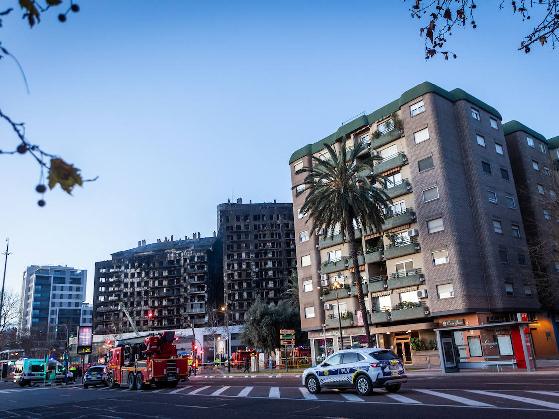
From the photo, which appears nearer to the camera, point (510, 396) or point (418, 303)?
point (510, 396)

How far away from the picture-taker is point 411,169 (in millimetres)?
42711

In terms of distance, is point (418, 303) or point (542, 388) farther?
point (418, 303)

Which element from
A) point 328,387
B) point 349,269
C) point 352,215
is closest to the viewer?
point 328,387

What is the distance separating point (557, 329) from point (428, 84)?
27.6m

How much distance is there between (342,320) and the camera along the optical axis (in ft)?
152

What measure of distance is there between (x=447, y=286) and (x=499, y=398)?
26130mm

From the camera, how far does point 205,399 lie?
19002 millimetres

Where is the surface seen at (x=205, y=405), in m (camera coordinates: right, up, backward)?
(-2.70, -7.16, -16.77)

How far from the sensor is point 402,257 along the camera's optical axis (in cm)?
4261

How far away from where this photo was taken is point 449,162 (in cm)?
4080

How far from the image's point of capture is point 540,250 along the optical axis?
43000 millimetres

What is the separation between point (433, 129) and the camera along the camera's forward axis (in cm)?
4102

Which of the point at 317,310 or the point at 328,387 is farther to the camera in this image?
the point at 317,310

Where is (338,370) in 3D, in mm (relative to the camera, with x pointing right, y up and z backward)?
(2312, -6244, -17715)

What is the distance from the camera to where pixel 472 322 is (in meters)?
37.1

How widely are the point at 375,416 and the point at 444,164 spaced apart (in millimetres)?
32555

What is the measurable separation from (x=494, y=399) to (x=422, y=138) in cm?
3213

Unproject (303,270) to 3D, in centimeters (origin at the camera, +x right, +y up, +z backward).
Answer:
(279, -714, -5348)

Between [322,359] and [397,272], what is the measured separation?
13042 millimetres

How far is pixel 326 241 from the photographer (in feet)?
165

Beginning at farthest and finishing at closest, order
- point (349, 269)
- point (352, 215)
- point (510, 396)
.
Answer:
1. point (349, 269)
2. point (352, 215)
3. point (510, 396)

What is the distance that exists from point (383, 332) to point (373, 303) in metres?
2.99
